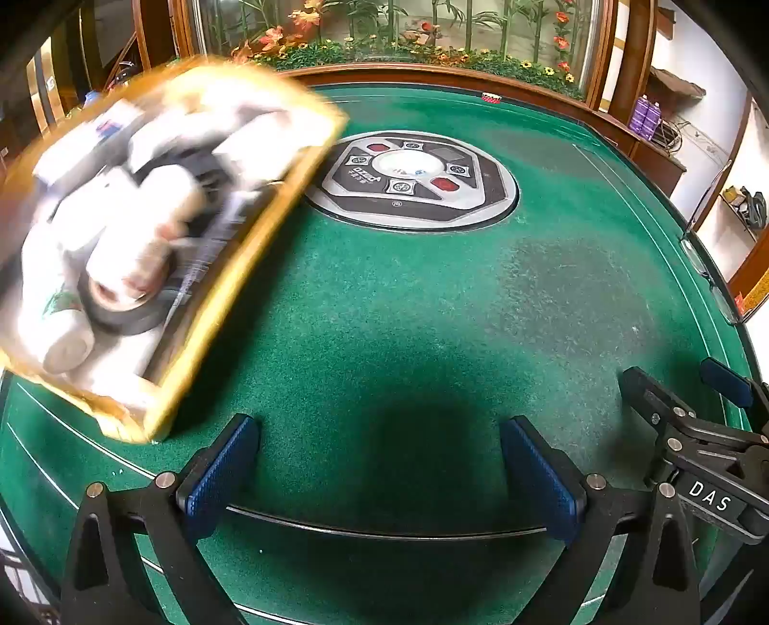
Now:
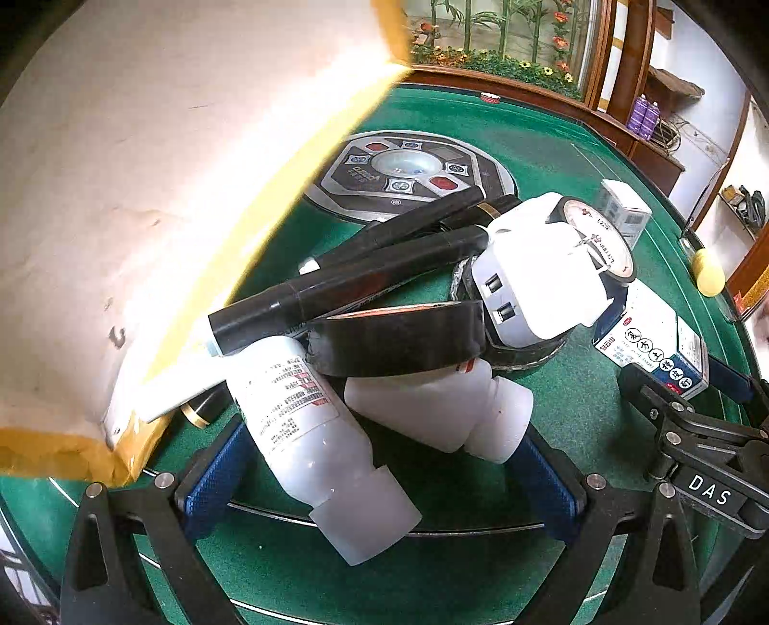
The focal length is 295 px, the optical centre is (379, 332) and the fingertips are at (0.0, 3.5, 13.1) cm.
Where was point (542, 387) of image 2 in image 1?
[544, 391]
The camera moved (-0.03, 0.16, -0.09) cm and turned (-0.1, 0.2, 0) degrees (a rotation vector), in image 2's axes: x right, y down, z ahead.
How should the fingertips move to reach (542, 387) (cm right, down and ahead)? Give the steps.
Match in image 1: (544, 391)
Lens distortion: too large to triangulate
Depth ≈ 12.0 cm
Right of the camera ≈ 7.5 cm
Down from the camera ≈ 2.5 cm
Offset = (right, down, depth) - fingertips = (7.5, 2.5, 12.0) - (0.0, 3.5, 13.1) = (7.5, -1.0, -1.1) cm
Between the fingers? no
